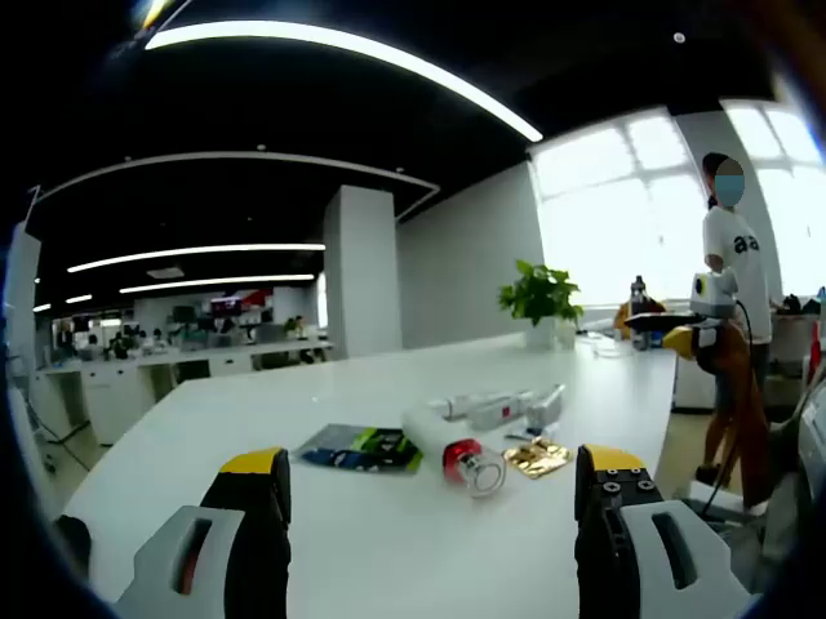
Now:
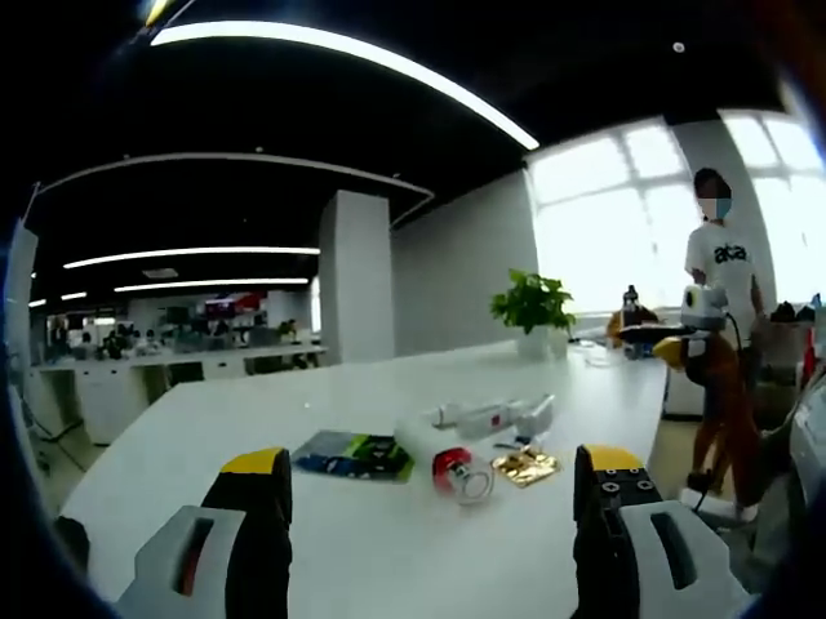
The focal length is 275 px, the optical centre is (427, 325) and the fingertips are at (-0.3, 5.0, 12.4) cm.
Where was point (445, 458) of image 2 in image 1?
[455, 450]
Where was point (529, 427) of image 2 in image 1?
[540, 418]
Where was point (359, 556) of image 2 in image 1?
[367, 552]
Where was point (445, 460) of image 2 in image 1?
[455, 452]
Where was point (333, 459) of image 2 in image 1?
[341, 453]
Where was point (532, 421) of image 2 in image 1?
[542, 411]
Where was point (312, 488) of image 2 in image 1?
[320, 482]
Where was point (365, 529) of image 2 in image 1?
[374, 523]
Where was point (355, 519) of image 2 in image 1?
[363, 513]
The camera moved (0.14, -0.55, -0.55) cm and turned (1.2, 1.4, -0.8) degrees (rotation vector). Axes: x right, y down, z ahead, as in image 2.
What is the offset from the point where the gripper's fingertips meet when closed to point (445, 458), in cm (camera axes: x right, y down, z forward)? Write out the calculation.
Same point in image 1: (455, 450)
Lens distortion: small
Corrected for the turn = (455, 450) rotated by (-1.2, -1.4, 0.8) degrees = (447, 457)
Shift in x = 447 - 445 = 2 px, too small to triangulate
Depth by eye: about 24.5 cm
Right of the camera: about 1.8 cm
Down from the camera: about 12.9 cm
From the fingertips = (right, down, depth) - fingertips = (1.8, 12.9, 24.5) - (-0.3, 5.0, 12.4) = (2.1, 7.9, 12.1) cm
Between the fingers? no
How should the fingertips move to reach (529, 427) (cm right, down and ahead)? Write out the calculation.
Same point in image 1: (540, 418)
Lens distortion: small
Corrected for the turn = (540, 418) rotated by (-1.2, -1.4, 0.8) degrees = (532, 425)
Shift in x = 532 - 529 = 3 px, too small to triangulate
Depth by eye: about 33.6 cm
Right of the camera: about 13.9 cm
Down from the camera: about 13.8 cm
From the fingertips = (right, down, depth) - fingertips = (13.9, 13.8, 33.6) - (-0.3, 5.0, 12.4) = (14.2, 8.8, 21.2) cm
Between the fingers? no
